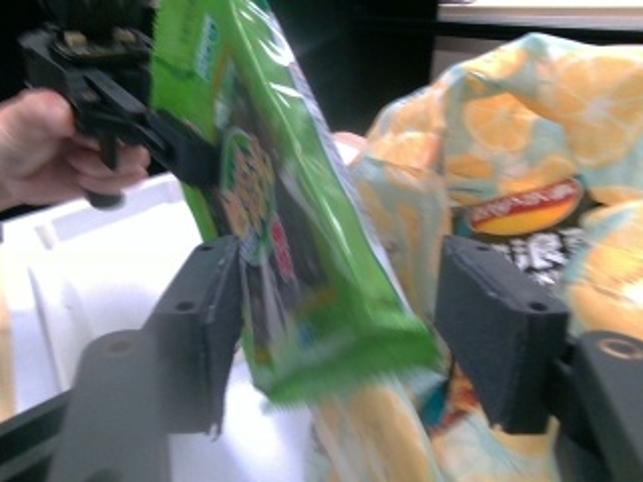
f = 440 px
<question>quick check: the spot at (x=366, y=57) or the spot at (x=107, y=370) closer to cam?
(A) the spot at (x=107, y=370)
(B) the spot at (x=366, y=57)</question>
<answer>(A)</answer>
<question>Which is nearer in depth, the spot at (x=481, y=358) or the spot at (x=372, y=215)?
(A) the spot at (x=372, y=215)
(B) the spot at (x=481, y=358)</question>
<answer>(B)</answer>
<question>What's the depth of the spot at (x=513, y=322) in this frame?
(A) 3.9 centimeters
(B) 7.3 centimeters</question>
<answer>(B)</answer>
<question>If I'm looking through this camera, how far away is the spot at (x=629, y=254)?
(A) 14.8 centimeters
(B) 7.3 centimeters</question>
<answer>(A)</answer>
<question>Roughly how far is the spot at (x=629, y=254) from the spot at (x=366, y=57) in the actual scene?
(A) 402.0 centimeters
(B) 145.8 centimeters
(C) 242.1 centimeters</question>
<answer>(B)</answer>
